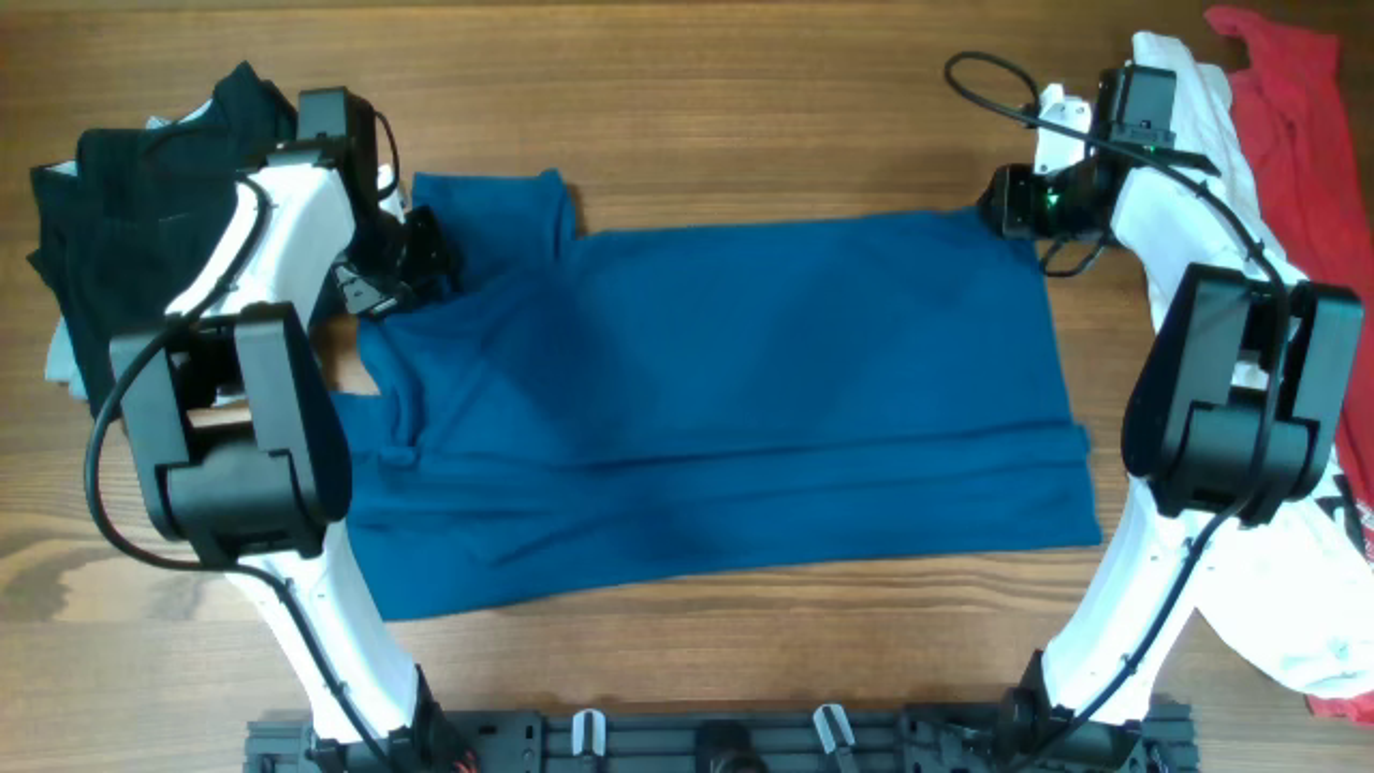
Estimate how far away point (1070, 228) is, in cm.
85.1
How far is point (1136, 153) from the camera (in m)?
0.72
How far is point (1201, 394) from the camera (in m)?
0.54
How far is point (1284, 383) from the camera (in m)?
0.57
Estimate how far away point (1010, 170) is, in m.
0.88
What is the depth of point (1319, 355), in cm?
53.0
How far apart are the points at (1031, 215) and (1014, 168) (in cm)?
4.6
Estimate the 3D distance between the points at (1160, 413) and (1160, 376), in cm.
2.2
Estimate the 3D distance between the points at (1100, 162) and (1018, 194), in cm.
15.5
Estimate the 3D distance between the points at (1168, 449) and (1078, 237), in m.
0.41
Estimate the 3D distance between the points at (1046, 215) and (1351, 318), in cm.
36.1
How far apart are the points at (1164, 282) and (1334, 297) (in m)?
0.11
